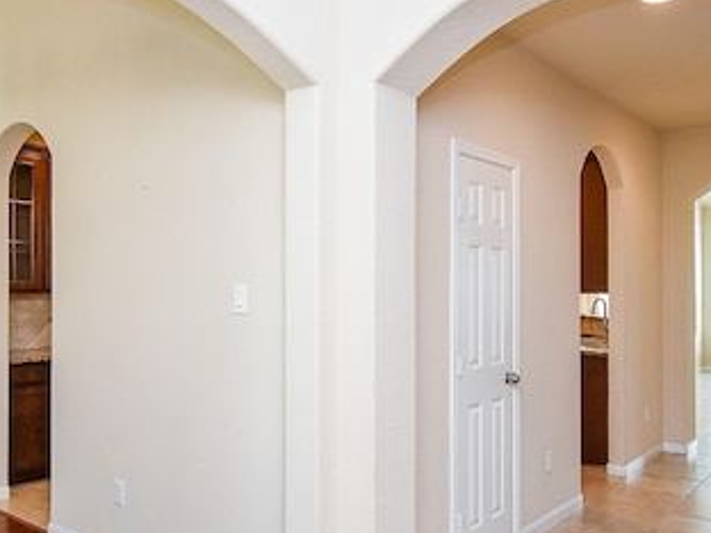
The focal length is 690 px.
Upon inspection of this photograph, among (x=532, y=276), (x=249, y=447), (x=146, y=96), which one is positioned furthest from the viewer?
(x=532, y=276)

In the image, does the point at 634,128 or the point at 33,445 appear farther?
the point at 634,128

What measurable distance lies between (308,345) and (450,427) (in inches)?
41.9

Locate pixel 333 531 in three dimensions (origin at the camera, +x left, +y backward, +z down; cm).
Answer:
(8, -244, 97)

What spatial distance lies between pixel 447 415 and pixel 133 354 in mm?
1551

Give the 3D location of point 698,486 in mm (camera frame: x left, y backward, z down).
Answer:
(-2416, -5092, 1585)

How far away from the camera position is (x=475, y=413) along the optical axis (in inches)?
136

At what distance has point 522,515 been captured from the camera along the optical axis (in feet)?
12.6

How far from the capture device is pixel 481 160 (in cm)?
361

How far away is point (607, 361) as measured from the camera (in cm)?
547

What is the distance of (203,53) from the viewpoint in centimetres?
306

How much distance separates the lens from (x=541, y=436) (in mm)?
4081

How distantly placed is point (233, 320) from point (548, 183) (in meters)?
2.27

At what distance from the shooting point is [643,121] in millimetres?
5850

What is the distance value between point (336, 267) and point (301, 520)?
3.07 ft

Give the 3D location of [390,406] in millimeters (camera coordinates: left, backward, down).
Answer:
(-121, -2503, 517)

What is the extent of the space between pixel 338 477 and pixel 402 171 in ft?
3.76

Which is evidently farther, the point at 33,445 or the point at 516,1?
the point at 33,445

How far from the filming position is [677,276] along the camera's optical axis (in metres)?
6.15

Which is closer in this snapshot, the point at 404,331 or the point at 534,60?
the point at 404,331

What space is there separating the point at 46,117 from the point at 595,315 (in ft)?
14.5

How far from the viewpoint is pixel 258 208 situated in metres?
2.81

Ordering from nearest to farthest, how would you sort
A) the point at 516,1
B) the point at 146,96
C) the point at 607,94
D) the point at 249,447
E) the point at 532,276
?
1. the point at 516,1
2. the point at 249,447
3. the point at 146,96
4. the point at 532,276
5. the point at 607,94
